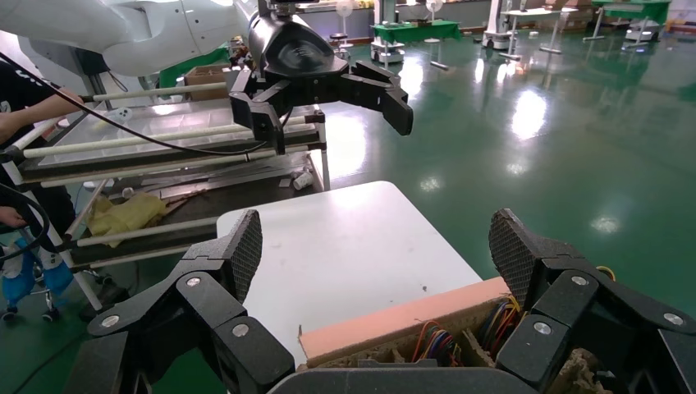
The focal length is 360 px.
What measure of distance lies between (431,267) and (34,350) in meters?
1.880

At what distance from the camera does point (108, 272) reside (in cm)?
207.5

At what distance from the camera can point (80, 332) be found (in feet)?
5.592

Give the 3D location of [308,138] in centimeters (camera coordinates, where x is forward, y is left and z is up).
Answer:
(142.7, 16.8, 24.9)

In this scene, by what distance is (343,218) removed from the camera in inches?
42.52

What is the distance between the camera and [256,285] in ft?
2.842

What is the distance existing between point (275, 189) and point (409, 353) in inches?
61.70

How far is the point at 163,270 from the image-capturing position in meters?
2.075

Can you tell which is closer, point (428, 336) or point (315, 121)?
point (428, 336)

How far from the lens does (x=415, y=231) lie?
1.021 metres

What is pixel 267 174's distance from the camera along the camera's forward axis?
78.96 inches

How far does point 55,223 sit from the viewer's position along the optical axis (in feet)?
4.711

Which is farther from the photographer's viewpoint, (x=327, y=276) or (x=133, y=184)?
(x=133, y=184)

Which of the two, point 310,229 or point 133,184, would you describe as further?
point 133,184

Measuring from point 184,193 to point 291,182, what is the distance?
56.2 cm

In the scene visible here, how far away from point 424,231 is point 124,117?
1.461 metres

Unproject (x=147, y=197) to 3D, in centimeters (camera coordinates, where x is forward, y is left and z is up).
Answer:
(165.1, 94.2, 1.6)

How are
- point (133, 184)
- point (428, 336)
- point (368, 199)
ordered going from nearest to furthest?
point (428, 336), point (368, 199), point (133, 184)

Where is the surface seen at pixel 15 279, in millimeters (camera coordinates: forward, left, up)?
(1675, 1583, -372)

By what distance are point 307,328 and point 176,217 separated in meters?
1.203

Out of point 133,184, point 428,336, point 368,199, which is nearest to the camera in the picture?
point 428,336

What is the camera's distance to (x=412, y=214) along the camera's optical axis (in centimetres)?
108.3

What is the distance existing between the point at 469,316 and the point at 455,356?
48 mm
